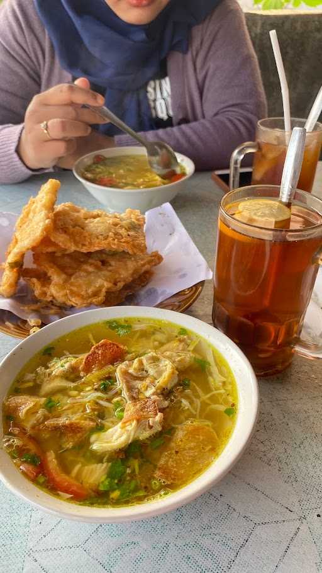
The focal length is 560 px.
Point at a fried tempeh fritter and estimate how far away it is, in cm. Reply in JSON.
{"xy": [87, 276], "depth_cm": 49.4}
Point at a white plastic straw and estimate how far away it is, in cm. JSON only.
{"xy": [282, 79], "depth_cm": 58.4}
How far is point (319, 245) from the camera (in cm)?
40.0
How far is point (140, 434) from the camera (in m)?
0.368
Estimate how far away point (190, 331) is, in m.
0.429
